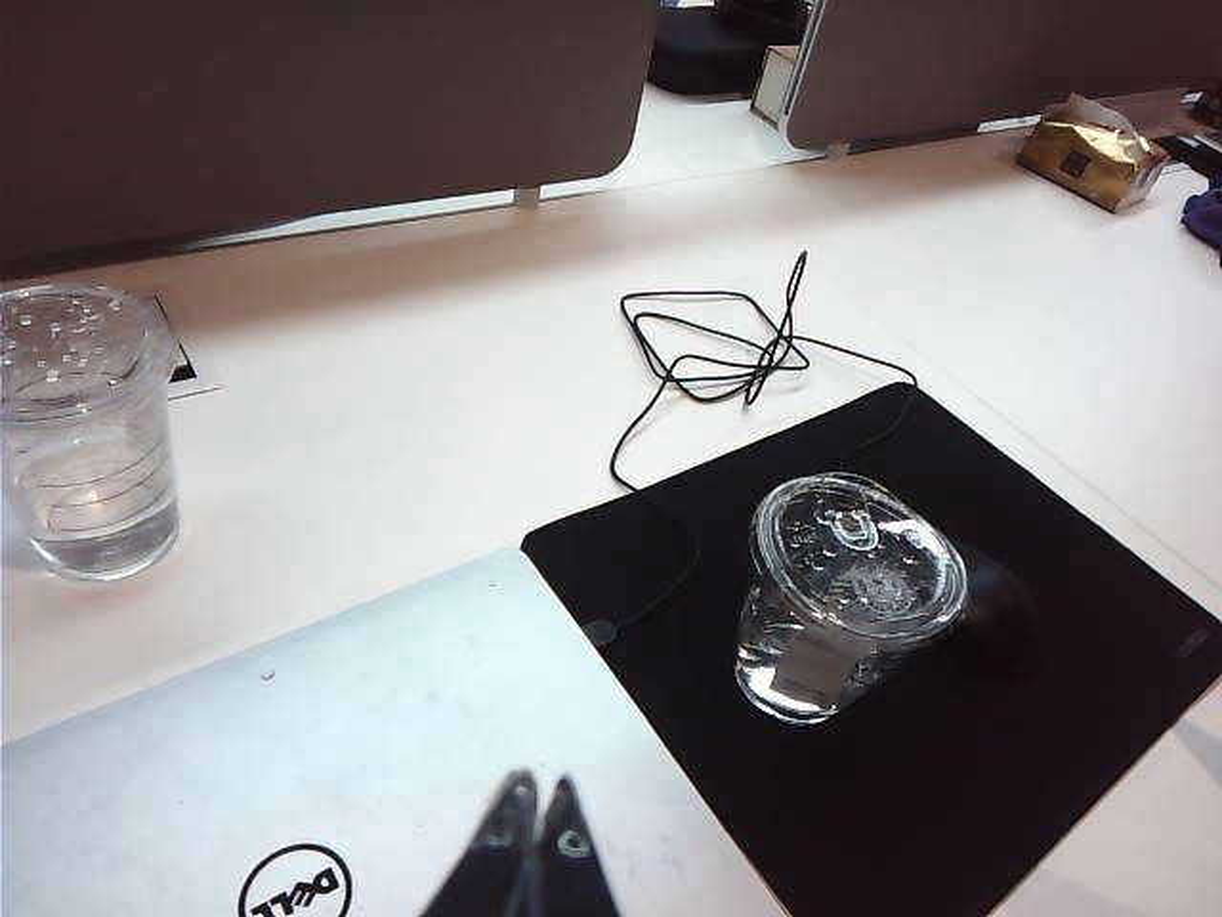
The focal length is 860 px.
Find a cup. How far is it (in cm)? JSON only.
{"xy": [86, 352], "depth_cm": 37.6}
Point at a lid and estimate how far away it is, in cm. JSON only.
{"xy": [863, 564], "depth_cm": 38.6}
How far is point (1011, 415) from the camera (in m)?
0.684
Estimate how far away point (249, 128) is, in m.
0.590
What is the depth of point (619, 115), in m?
0.760
